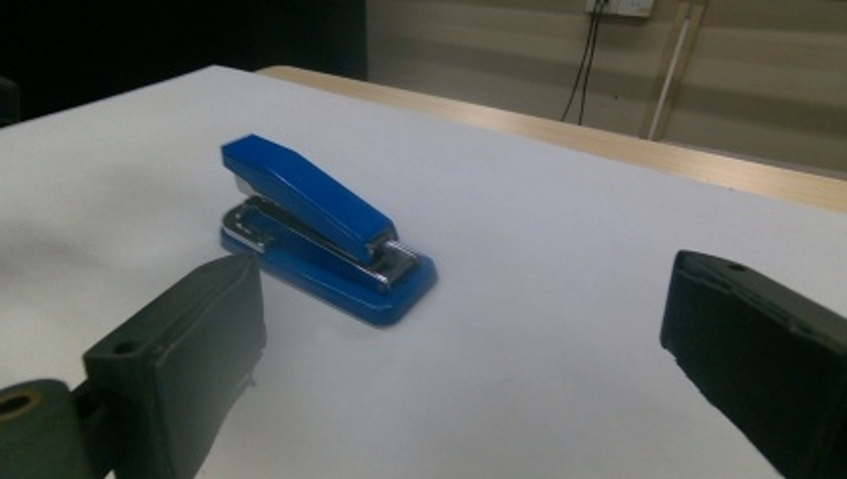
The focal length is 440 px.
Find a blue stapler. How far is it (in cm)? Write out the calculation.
Location: (322, 236)
Edges: (290, 281), (344, 187)
Size in pixels = sqrt((344 - 290)^2 + (281 - 187)^2) = 108 px
Real size: about 5.7 cm
Distance = focal length * real size / size in pixels = 440 * 5.7 / 108 = 23.2 cm
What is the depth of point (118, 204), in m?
0.30
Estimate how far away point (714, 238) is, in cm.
25.8
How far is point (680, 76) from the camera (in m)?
1.24
